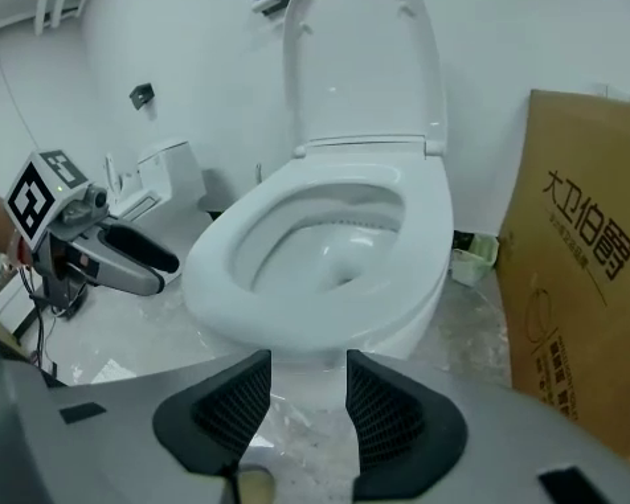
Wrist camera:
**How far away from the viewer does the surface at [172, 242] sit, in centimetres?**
92.3

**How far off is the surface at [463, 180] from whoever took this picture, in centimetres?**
62.5

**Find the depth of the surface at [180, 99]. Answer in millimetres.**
858

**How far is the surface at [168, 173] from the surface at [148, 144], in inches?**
35.4

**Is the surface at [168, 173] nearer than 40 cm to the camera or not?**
no

